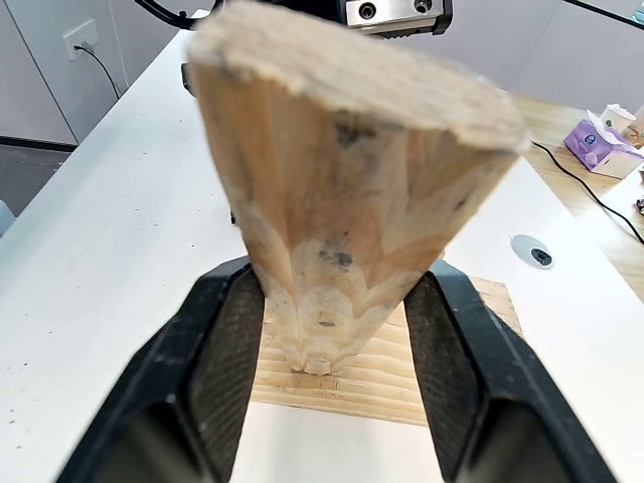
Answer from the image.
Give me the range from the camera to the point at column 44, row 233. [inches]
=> About 10.7 inches.
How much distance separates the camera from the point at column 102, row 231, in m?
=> About 0.282 metres.
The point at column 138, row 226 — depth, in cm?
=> About 29.1 centimetres.
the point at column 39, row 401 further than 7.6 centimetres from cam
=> Yes.
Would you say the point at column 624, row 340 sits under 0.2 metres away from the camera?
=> No.
